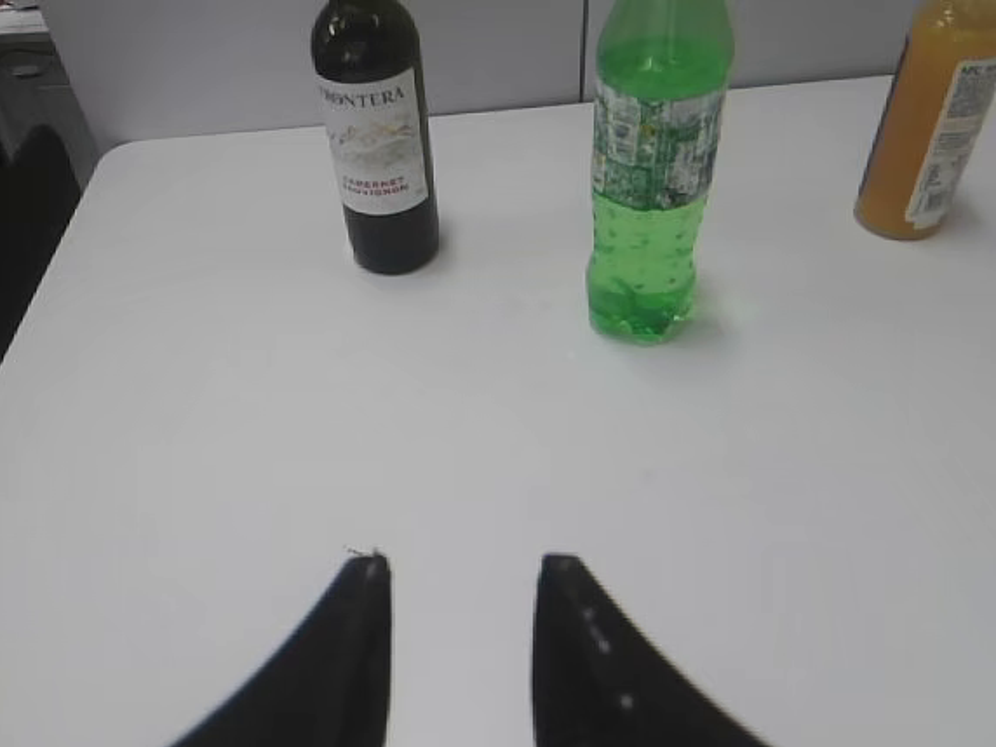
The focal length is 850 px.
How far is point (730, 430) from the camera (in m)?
0.451
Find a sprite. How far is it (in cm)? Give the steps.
Location: (652, 174)
Edge pixels: (590, 165), (712, 173)
Size in pixels = √((712 - 590)² + (173 - 165)²) = 122 px
Actual size ≈ 5.8 cm
Depth = focal length × actual size / size in pixels = 850 × 5.8 / 122 = 40.4 cm
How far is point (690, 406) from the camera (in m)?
0.463
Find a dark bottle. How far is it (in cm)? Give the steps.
Location: (378, 141)
Edge pixels: (329, 141), (426, 131)
Size in pixels = √((426 - 329)² + (141 - 131)²) = 98 px
Actual size ≈ 5.6 cm
Depth = focal length × actual size / size in pixels = 850 × 5.6 / 98 = 48.6 cm
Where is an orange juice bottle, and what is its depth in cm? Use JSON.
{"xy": [930, 122], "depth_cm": 48.3}
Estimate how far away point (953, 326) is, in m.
0.494
